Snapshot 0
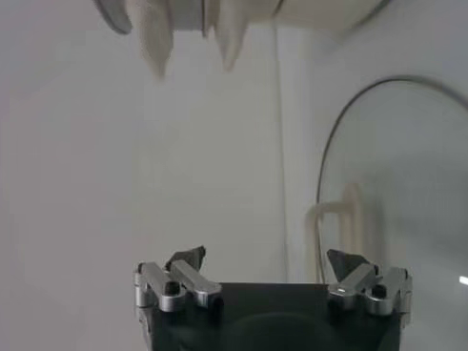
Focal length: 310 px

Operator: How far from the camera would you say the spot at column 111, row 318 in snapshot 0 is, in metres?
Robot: Along the camera's viewing axis, the spot at column 111, row 318 in snapshot 0 is 0.561 meters out.
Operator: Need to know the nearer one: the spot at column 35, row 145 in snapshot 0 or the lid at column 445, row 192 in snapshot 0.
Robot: Weighing the spot at column 35, row 145 in snapshot 0 against the lid at column 445, row 192 in snapshot 0 for camera distance, the nearer is the lid at column 445, row 192 in snapshot 0.
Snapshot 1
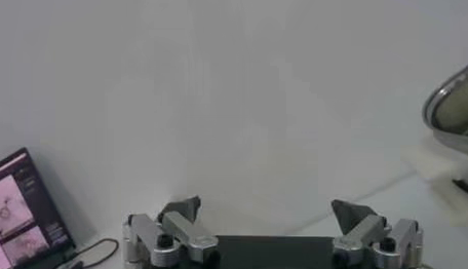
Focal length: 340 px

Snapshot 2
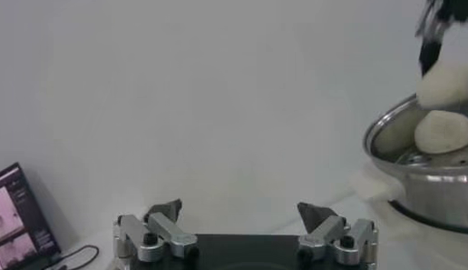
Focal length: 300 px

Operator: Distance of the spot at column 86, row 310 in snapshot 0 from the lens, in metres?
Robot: By my estimate, the spot at column 86, row 310 in snapshot 0 is 0.559 meters from the camera.
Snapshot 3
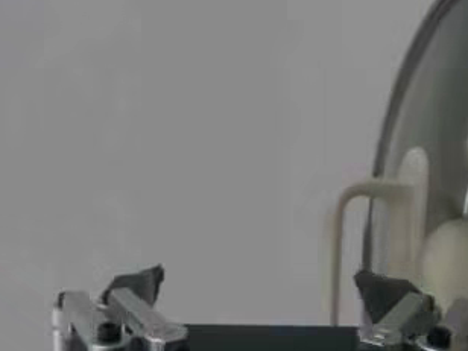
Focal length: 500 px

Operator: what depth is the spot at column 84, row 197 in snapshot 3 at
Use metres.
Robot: Seen from the camera, the spot at column 84, row 197 in snapshot 3 lies at a depth of 0.584 meters.
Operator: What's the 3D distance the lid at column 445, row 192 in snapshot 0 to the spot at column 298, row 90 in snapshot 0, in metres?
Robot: The 3D distance between the lid at column 445, row 192 in snapshot 0 and the spot at column 298, row 90 in snapshot 0 comes to 0.297 meters.
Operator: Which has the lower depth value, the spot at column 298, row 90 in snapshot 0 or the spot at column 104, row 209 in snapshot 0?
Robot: Checking the spot at column 298, row 90 in snapshot 0 against the spot at column 104, row 209 in snapshot 0, the one with less depth is the spot at column 298, row 90 in snapshot 0.
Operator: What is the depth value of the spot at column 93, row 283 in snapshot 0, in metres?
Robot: The z-distance from the camera to the spot at column 93, row 283 in snapshot 0 is 0.558 meters.
